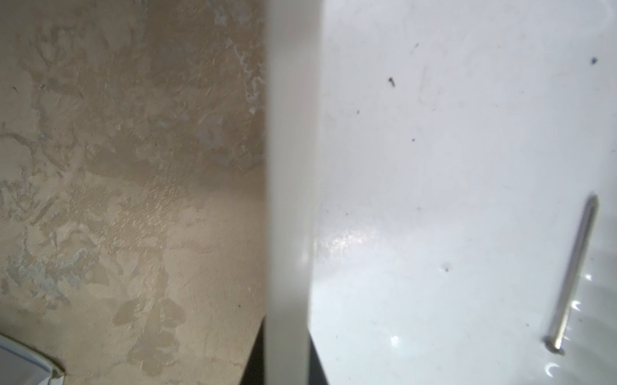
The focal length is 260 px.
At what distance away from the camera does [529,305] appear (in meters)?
0.135

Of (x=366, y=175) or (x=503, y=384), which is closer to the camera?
(x=366, y=175)

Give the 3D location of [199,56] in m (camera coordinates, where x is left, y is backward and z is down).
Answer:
(0.052, -0.117, -0.060)

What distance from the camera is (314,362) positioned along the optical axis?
73 millimetres

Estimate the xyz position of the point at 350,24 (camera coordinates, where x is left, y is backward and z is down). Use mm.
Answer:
(-17, -102, -63)

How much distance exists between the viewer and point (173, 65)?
4.65 inches

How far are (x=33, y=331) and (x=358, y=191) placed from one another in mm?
225

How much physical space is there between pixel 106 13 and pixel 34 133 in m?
0.074

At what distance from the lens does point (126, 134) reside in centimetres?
12.7

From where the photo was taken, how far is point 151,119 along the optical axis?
0.125 meters

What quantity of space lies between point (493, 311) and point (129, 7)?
8.68 inches

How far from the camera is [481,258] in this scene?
129mm

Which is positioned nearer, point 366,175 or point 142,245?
point 366,175

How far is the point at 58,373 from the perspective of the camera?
0.165 meters

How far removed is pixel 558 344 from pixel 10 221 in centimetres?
30.4

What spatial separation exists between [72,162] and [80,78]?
4.3 cm

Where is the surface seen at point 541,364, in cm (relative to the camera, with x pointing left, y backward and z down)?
(-11.6, -14.3, 8.0)

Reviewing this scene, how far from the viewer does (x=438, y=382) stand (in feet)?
0.483

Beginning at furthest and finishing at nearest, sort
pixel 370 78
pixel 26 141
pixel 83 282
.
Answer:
1. pixel 83 282
2. pixel 26 141
3. pixel 370 78

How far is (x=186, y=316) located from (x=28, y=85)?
14.5 cm

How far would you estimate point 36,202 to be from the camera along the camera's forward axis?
138 millimetres

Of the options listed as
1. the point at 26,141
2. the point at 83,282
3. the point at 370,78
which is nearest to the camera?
the point at 370,78

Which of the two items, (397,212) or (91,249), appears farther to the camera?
(91,249)
